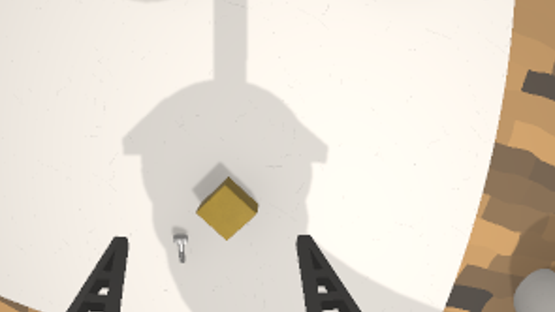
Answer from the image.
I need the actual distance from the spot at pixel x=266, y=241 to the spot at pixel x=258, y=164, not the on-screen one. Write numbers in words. seven centimetres
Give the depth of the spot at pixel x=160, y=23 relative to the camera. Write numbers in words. thirty centimetres
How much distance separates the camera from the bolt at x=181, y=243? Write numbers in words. thirty-three centimetres
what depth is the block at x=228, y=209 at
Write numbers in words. thirty-one centimetres
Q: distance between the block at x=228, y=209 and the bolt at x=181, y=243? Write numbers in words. five centimetres
